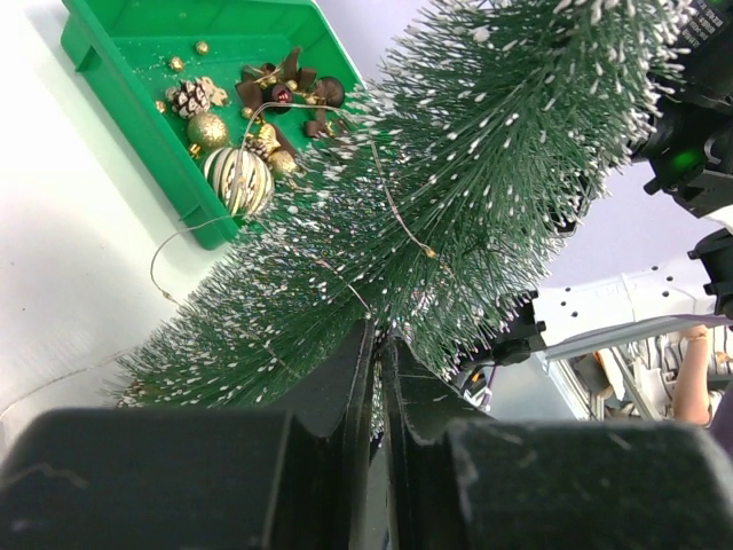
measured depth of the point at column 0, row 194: 12 inches.
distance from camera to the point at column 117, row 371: 13 inches.
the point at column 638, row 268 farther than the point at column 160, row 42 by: 14 inches.
